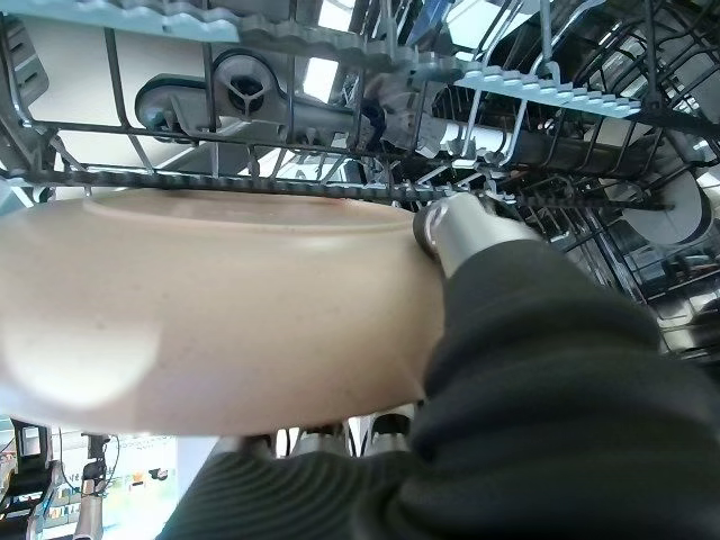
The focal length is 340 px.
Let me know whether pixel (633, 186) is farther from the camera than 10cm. Yes.
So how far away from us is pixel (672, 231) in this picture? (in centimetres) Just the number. 29.2
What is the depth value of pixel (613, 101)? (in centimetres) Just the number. 17.6
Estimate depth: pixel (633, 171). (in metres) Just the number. 0.297
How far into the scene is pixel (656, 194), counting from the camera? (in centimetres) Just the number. 29.8
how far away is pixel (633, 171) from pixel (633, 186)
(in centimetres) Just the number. 1.3
